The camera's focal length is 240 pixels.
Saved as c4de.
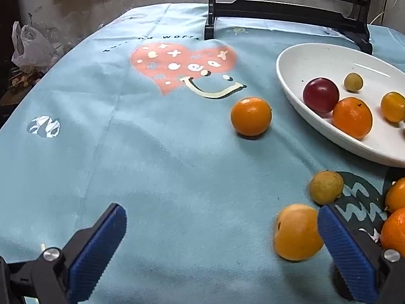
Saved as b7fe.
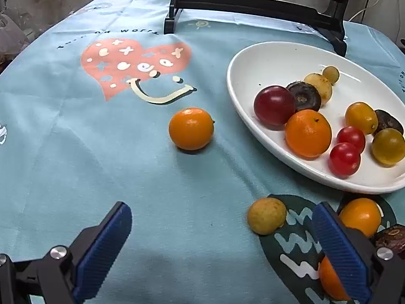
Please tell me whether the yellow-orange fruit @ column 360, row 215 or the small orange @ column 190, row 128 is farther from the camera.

small orange

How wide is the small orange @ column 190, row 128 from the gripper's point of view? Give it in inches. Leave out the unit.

1.5

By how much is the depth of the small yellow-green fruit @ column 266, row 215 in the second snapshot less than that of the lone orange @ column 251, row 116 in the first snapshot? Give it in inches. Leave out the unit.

2.3

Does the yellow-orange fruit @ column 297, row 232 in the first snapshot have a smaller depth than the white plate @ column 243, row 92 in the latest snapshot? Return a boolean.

true

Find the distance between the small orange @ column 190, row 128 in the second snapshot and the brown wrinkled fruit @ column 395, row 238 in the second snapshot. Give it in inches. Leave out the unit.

7.7

